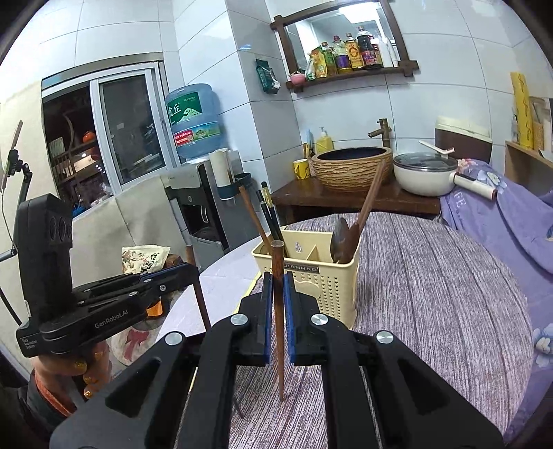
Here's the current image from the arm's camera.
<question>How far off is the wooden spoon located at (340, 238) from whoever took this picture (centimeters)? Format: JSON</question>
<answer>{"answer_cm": 23.8}</answer>
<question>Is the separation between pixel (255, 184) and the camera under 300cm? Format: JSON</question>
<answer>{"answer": true}</answer>
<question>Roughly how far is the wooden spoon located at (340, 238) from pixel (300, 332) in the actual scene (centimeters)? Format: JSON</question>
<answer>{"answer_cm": 18.2}</answer>
